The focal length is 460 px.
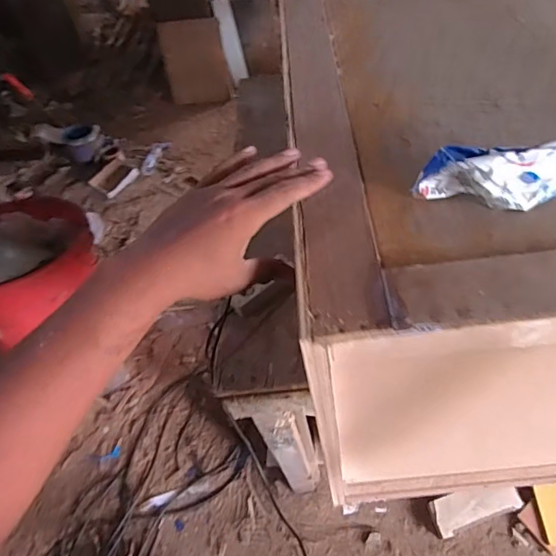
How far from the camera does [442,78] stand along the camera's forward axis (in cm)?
56.9

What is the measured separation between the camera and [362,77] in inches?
23.64

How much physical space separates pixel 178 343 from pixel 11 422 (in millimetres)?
1725

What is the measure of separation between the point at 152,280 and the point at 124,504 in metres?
1.542

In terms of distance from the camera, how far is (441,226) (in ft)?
1.341

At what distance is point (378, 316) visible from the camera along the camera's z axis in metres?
0.351

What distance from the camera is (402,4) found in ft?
2.442

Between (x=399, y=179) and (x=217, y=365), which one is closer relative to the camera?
(x=399, y=179)

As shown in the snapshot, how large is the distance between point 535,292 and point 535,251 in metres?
0.051

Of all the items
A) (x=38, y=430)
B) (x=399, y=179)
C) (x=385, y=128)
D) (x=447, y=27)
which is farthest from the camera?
(x=447, y=27)

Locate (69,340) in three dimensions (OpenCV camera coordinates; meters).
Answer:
(-0.149, 0.045, 0.348)

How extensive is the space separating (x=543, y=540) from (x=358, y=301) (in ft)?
4.782

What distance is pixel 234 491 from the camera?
159.2 centimetres

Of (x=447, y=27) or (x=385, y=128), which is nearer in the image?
(x=385, y=128)

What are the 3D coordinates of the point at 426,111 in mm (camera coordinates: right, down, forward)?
(177, -198, 530)

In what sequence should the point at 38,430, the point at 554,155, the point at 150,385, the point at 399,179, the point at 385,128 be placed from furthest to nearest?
the point at 150,385 → the point at 385,128 → the point at 399,179 → the point at 554,155 → the point at 38,430

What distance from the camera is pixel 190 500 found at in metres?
1.606

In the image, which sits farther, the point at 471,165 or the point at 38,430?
the point at 471,165

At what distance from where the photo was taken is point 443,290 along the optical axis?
0.352m

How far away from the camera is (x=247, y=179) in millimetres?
414

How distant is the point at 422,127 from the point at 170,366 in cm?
165.3

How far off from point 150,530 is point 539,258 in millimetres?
1608

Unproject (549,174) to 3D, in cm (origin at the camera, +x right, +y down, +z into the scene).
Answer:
(24.1, -9.1, 38.5)
